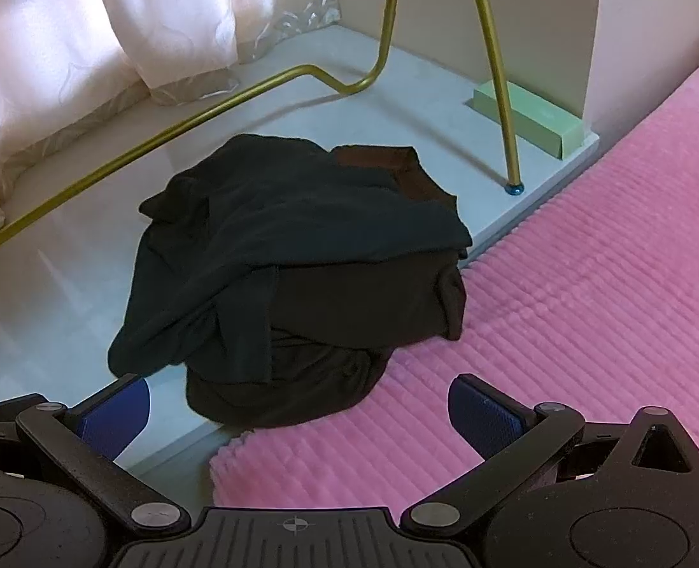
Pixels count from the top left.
Is pixel (x=79, y=379) or is the green block at (x=529, y=120) the farther one from the camera?
(a) pixel (x=79, y=379)
(b) the green block at (x=529, y=120)
b
What distance is there between pixel (x=14, y=192) and pixel (x=79, y=379)?
(a) 56.6 centimeters
(b) 29.2 centimeters
a
Can you measure the gold metal rack at (x=491, y=43) to the green block at (x=529, y=120)?
(a) 76.1 centimeters
(b) 38.7 centimeters
(c) 19.7 centimeters
(d) 149.7 centimeters
c
